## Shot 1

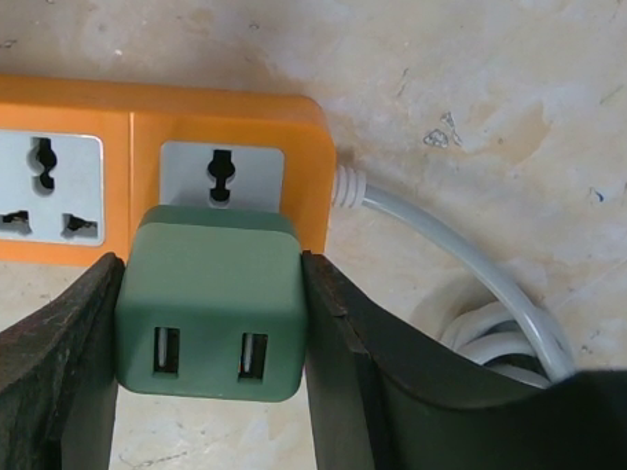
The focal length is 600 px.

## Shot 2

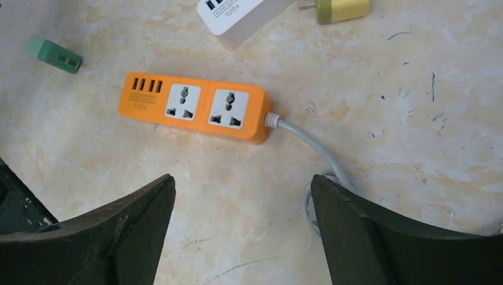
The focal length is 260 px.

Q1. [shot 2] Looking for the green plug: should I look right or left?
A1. left

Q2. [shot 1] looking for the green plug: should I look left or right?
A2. left

